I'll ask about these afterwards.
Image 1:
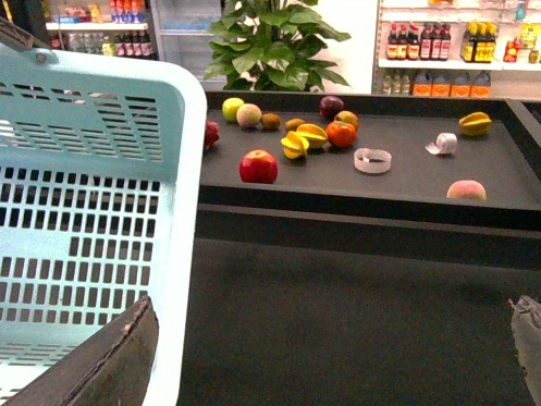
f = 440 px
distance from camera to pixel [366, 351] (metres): 0.612
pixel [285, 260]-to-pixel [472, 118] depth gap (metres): 0.464
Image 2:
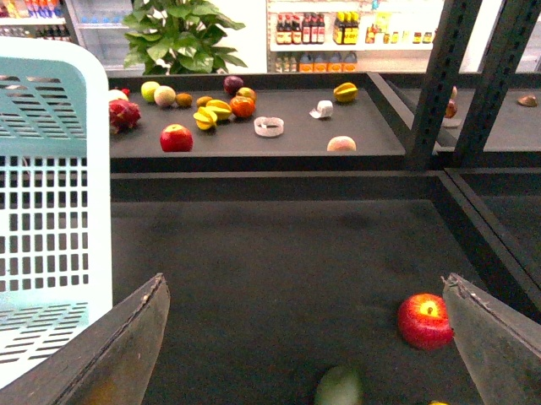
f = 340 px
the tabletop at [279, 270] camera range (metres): 0.634
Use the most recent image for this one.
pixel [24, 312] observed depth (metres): 0.394
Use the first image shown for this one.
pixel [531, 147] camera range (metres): 1.093
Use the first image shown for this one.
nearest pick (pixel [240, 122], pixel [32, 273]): pixel [32, 273]
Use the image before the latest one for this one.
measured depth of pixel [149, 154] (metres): 0.457
